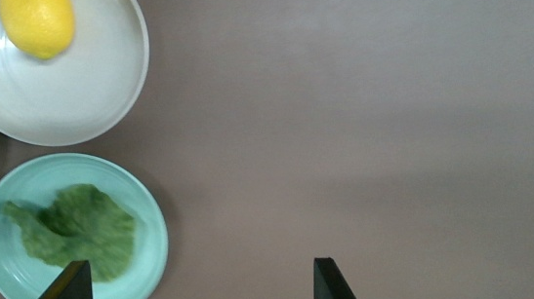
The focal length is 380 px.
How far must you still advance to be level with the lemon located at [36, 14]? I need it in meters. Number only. 0.202
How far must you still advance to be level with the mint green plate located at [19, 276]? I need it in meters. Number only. 0.242
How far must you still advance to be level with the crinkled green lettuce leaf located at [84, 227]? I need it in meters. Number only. 0.246
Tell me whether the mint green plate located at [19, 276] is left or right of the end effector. left
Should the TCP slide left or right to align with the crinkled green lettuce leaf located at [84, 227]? left
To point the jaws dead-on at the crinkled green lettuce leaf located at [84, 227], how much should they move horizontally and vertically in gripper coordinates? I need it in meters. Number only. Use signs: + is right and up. [-0.146, -0.080]
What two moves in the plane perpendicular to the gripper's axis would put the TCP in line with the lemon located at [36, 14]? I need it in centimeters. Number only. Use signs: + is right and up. [-16.5, 14.2]
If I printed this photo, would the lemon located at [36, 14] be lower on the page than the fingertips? no
